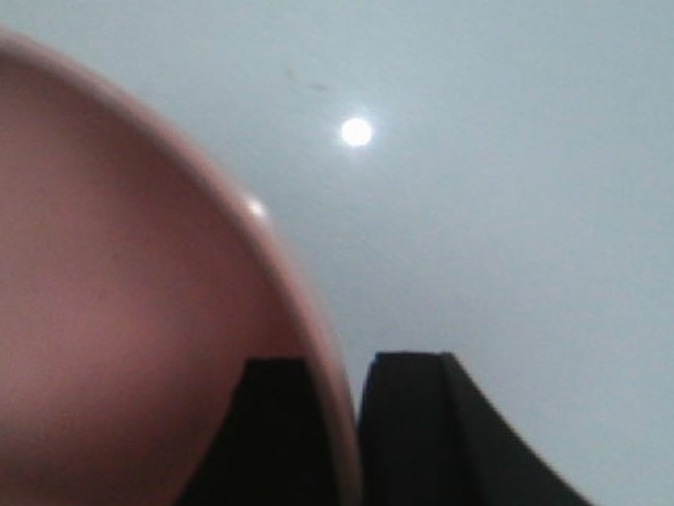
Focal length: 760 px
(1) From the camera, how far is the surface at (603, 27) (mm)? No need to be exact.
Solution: around 375 mm
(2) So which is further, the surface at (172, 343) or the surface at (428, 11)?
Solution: the surface at (428, 11)
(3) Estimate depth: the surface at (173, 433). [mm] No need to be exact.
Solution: around 151 mm
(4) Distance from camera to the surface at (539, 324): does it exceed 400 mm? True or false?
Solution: false
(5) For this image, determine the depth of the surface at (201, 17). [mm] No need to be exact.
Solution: around 401 mm
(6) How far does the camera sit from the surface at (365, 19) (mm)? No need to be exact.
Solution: around 391 mm
